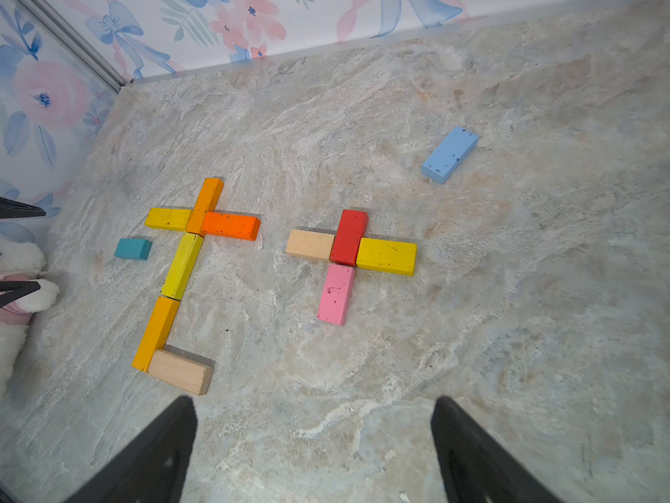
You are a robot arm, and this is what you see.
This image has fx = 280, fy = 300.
(1) Range to point [312, 434] (m)? Leave out the unit.
Solution: 0.284
(2) Point [627, 209] and the light blue block near [449, 153]: distance (m)? Leave out the unit.
Solution: 0.166
(3) Check: point [296, 183] nearer than 0.3 m to camera? Return a boolean.
Solution: False
